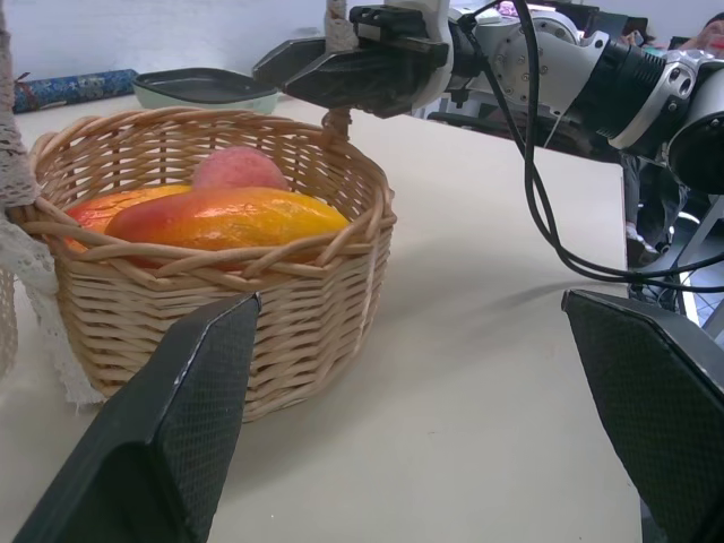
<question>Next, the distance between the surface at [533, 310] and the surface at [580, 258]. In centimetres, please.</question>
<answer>7.8 centimeters.</answer>
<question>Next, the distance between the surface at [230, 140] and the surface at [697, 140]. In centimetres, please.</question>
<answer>30.9 centimeters.</answer>
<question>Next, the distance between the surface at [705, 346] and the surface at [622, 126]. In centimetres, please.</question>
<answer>29.2 centimeters.</answer>
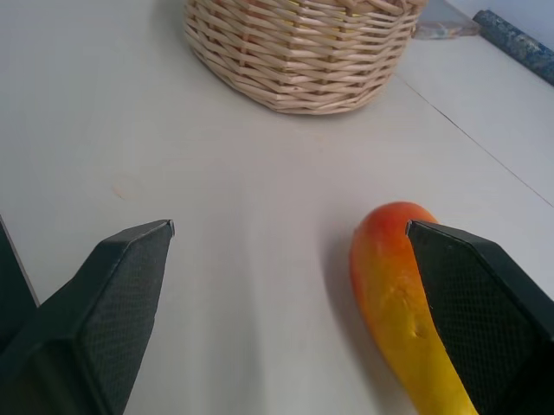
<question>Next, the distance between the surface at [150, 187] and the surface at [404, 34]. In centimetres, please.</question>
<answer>22.4 centimeters.</answer>
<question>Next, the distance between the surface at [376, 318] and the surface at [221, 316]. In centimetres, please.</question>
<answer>7.7 centimeters.</answer>
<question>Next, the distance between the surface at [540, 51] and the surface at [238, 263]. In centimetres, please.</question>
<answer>68.3 centimeters.</answer>
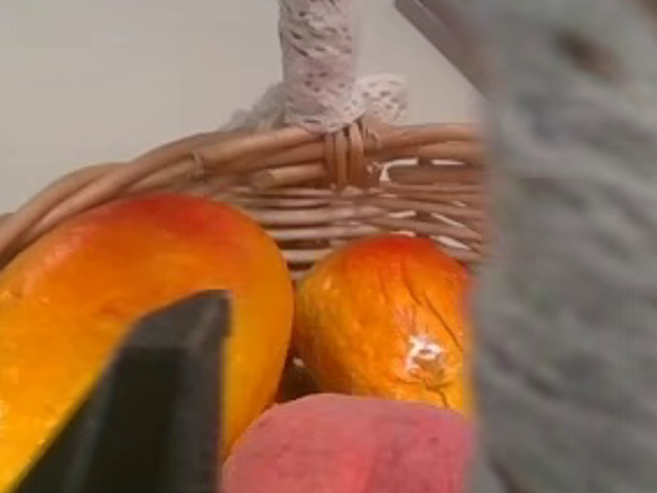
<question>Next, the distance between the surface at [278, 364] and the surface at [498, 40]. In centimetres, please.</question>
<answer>13.4 centimeters.</answer>
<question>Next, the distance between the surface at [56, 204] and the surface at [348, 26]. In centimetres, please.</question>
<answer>7.8 centimeters.</answer>
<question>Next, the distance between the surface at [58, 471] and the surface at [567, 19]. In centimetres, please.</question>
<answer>4.9 centimeters.</answer>
